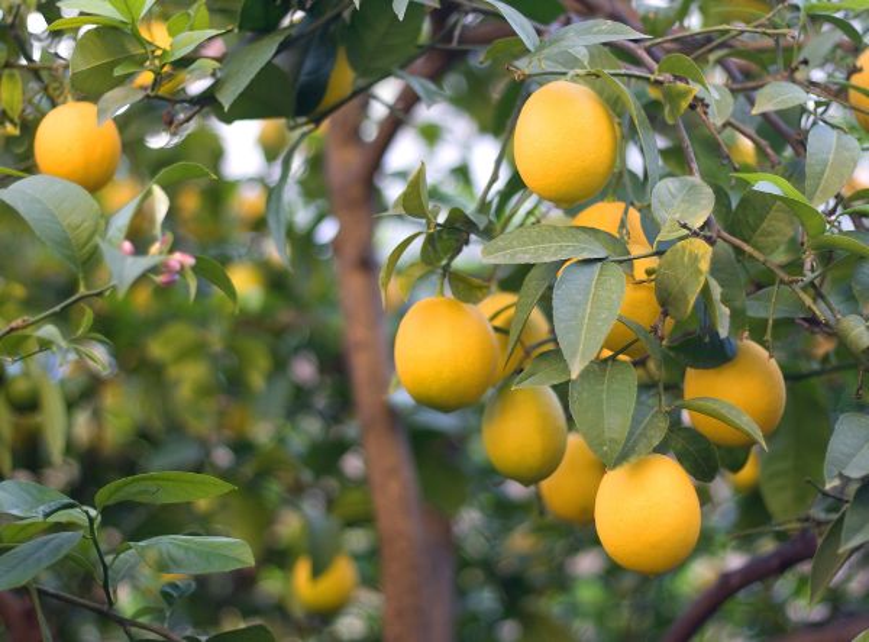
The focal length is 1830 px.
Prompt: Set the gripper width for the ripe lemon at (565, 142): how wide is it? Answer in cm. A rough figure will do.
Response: around 6 cm

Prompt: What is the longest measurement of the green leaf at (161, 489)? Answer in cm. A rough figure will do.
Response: around 8 cm

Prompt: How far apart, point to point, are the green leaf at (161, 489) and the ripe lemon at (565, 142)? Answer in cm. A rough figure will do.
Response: around 32 cm

